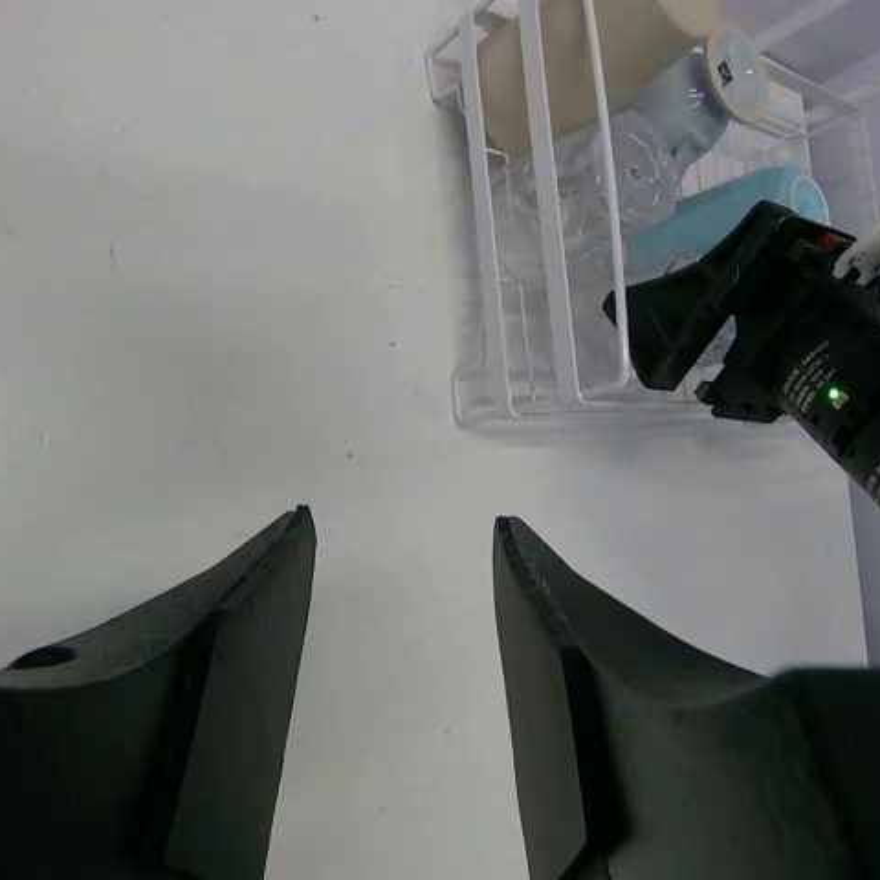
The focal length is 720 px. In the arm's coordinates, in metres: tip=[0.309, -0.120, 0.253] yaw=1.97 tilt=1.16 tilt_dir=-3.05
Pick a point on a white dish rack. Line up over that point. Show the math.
White dish rack: at (532, 365)
Where the gripper would land: (127, 552)
Gap right in the image ≈ 0.260 m
Gap up in the image ≈ 0.141 m
Image right, in the arm's axes = (cos(yaw), sin(yaw)) = (cos(1.97), sin(1.97)) = (-0.389, 0.921)
Image up, in the arm's axes = (-sin(yaw), cos(yaw)) = (-0.921, -0.389)
Move = gap right · image right + gap up · image up = 0.260 · (-0.389, 0.921) + 0.141 · (-0.921, -0.389) = (-0.231, 0.185) m
New position = tip + move = (0.309, -0.120) + (-0.231, 0.185) = (0.078, 0.065) m
Distance to move = √((-0.231)² + 0.185²) = 0.296 m
Already lined up (within 0.02 m)? 0.296 ≥ 0.02, so no
